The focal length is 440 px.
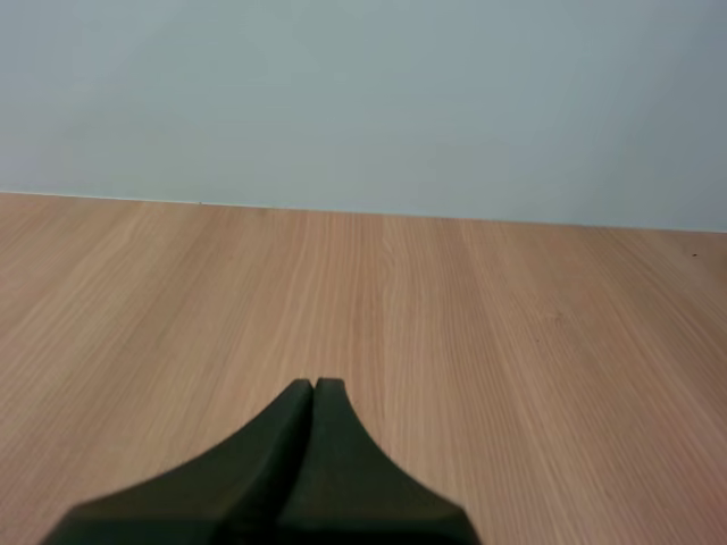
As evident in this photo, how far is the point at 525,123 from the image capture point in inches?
16.80

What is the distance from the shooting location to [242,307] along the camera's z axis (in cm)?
34.5

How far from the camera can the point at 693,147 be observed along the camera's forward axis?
43.7 centimetres

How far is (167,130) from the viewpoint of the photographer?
1.430ft

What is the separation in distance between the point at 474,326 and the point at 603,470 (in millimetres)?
129

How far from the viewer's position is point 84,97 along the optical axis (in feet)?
1.369

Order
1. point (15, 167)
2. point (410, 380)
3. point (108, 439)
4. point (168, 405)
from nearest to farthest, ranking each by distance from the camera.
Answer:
1. point (108, 439)
2. point (168, 405)
3. point (410, 380)
4. point (15, 167)

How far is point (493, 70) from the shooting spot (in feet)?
1.311

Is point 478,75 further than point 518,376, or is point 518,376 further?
point 478,75

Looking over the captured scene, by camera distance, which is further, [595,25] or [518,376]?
[595,25]

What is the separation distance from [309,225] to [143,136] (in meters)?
0.188

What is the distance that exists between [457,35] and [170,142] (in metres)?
0.294

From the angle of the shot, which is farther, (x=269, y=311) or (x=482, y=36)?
(x=482, y=36)

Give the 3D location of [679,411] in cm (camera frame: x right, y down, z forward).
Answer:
(20.4, 8.8, 28.3)

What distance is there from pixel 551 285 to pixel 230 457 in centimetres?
37.2

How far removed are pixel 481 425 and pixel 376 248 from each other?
207mm

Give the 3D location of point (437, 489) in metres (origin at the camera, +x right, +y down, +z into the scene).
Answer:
(0.038, 0.113, 0.233)

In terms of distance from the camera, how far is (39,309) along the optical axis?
32.9 cm

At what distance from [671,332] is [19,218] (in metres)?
0.605

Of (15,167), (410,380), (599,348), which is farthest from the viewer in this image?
(15,167)

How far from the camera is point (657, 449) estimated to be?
0.259 meters

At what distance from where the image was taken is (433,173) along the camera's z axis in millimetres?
458

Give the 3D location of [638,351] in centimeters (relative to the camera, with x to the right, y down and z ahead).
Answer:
(20.5, 5.6, 32.8)
